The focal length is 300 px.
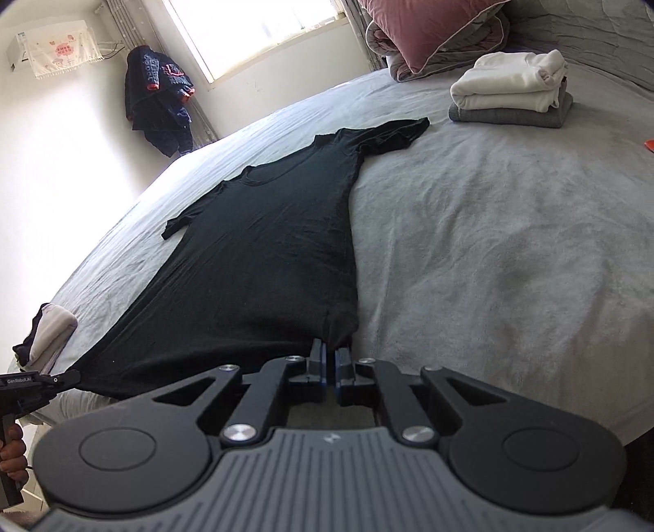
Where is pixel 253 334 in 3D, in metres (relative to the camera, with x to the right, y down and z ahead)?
(-0.063, 0.052, 0.245)

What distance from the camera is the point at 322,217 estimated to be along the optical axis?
349 millimetres

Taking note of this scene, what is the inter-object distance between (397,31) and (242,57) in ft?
7.20

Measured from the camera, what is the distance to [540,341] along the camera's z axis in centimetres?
14.5

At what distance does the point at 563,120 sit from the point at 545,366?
0.38 metres

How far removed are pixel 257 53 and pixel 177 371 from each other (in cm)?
283.1

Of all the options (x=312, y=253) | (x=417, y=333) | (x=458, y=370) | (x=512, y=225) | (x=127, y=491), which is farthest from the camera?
(x=312, y=253)

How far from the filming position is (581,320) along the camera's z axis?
0.445 feet

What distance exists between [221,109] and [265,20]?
95.8cm

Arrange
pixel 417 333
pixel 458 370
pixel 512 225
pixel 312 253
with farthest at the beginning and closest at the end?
pixel 312 253 > pixel 512 225 > pixel 417 333 > pixel 458 370

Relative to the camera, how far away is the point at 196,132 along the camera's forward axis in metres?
2.48

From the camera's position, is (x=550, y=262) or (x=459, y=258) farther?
(x=459, y=258)

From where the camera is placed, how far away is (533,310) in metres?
0.16

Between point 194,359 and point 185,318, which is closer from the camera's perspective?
point 194,359

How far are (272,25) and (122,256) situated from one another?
2490mm

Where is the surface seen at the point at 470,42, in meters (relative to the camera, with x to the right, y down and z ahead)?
(0.469, -0.765, 0.718)

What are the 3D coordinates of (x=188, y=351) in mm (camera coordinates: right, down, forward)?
(-123, 69, 240)

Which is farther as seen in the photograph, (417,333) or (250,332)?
(250,332)

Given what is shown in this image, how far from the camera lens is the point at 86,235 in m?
1.61

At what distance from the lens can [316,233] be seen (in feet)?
1.08

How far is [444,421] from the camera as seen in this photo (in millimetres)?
66

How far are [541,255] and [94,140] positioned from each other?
2.71 metres

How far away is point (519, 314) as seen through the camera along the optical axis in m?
0.16
